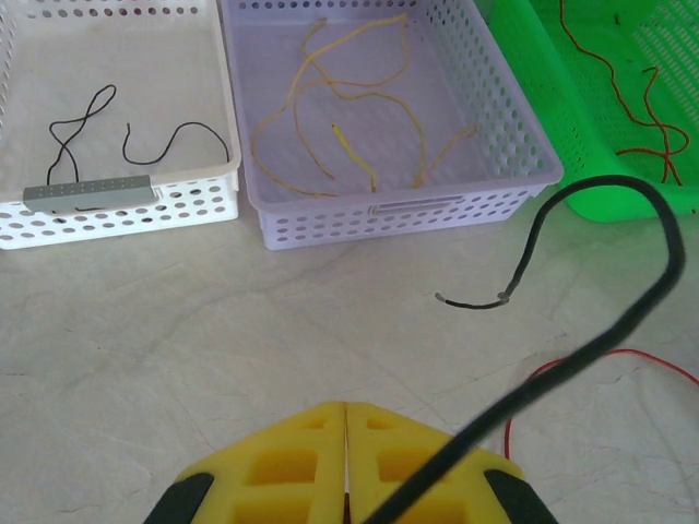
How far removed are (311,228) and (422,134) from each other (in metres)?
0.19

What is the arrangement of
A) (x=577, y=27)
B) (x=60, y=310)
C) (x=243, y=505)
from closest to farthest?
(x=243, y=505) → (x=60, y=310) → (x=577, y=27)

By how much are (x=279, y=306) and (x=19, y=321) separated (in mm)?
196

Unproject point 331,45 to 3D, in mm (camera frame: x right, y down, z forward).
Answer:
(-14, -256, 500)

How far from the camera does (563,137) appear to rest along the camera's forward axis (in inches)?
15.38

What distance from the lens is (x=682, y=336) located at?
1.263ft

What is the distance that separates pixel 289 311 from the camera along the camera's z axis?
0.35m

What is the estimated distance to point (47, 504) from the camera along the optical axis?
0.894 ft

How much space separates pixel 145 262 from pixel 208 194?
0.08m

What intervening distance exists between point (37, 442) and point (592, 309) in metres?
0.45

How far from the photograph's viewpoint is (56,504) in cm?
27.3

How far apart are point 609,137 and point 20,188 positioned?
0.60 m

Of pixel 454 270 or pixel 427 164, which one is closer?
pixel 454 270

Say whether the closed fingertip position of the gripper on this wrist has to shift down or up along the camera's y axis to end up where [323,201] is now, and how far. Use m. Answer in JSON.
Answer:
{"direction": "up", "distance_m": 0.079}

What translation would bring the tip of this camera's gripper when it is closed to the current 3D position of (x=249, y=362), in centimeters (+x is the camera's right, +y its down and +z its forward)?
(-7.3, 4.1, 23.6)

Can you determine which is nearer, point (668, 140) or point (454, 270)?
point (454, 270)

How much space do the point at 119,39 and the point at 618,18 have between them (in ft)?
2.06

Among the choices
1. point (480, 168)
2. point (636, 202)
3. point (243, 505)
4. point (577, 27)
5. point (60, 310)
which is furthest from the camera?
point (577, 27)

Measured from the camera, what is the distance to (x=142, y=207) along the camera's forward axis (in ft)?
1.07

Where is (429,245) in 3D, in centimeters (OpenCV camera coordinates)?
(8.0, -1.7, 39.7)

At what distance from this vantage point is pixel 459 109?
18.68 inches

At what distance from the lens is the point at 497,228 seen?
415 millimetres

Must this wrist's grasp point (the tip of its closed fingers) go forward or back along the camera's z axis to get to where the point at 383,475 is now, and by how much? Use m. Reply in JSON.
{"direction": "back", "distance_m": 0.021}

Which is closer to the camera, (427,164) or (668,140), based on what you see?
(427,164)

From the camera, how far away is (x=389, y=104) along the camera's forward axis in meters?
0.47

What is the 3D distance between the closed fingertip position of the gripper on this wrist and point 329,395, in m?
0.24

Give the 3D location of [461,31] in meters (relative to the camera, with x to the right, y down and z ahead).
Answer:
(0.127, -0.250, 0.458)
